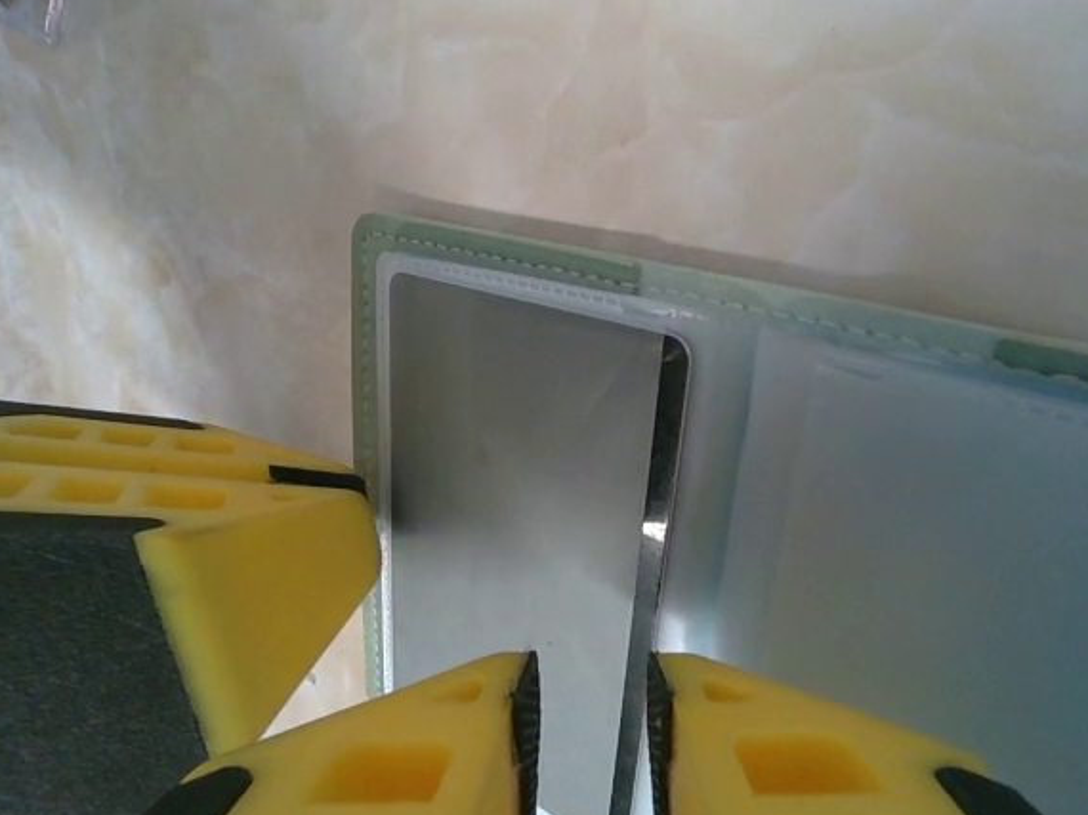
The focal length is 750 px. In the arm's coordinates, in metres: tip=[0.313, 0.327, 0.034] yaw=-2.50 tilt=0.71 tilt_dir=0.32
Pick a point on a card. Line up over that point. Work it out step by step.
Card: pixel (516, 457)
Spot straight below the gripper: (682, 622)
Gap right in the picture: about -0.033 m
Gap up in the picture: about 0.019 m
Picture right, in the arm's axes = (cos(yaw), sin(yaw)) = (cos(-2.50), sin(-2.50)) = (-0.801, -0.598)
Picture up, in the arm's axes = (-sin(yaw), cos(yaw)) = (0.598, -0.801)
Move = gap right * picture right + gap up * picture up = -0.033 * (-0.801, -0.598) + 0.019 * (0.598, -0.801) = (0.038, 0.005) m
Target = tip + move = (0.313, 0.327) + (0.038, 0.005) = (0.351, 0.332) m
Length of the move = sqrt(0.038^2 + 0.005^2) = 0.038 m
Lined up before moving (within 0.02 m)? 0.038 >= 0.02, so no
